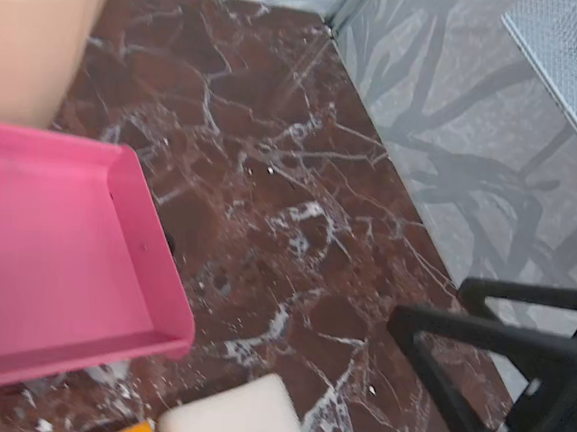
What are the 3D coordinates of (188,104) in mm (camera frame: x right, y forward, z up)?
(-118, 551, 118)

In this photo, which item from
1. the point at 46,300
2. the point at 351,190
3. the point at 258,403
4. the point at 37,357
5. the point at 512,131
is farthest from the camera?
the point at 512,131

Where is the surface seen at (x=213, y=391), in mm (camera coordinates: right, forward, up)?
(-65, 393, -141)

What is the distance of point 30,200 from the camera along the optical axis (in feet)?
1.082

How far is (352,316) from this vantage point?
53.1 centimetres

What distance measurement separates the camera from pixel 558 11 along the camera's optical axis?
1.963 ft

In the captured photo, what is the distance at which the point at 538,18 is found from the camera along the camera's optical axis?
58.2cm

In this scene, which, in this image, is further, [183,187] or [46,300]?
[183,187]

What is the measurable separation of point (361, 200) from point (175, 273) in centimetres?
33.3

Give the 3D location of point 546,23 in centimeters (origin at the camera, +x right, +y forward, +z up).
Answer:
(24.7, 58.4, 17.8)

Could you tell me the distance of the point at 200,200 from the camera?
490mm

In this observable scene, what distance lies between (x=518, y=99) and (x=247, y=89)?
33.0 centimetres

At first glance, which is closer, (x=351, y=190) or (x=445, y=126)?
(x=351, y=190)

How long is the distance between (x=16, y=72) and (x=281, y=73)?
436 millimetres

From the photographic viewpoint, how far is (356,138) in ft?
2.301

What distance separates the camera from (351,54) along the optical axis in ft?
2.872

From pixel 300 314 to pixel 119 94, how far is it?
0.946 ft

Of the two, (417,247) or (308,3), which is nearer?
(417,247)

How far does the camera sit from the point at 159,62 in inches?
21.99

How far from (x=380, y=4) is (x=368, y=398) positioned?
0.584 m

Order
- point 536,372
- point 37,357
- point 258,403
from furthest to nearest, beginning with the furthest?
point 258,403, point 37,357, point 536,372

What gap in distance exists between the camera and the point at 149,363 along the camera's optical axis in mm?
372

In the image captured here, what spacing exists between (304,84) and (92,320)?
1.545ft
